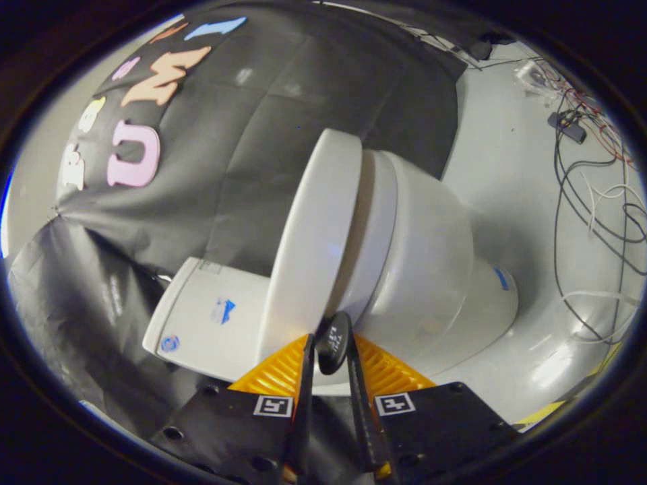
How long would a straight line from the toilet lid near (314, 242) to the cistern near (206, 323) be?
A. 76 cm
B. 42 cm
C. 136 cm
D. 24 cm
B
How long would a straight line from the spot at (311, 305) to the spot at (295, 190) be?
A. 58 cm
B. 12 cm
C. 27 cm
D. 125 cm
A
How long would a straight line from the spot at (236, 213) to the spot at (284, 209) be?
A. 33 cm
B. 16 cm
B
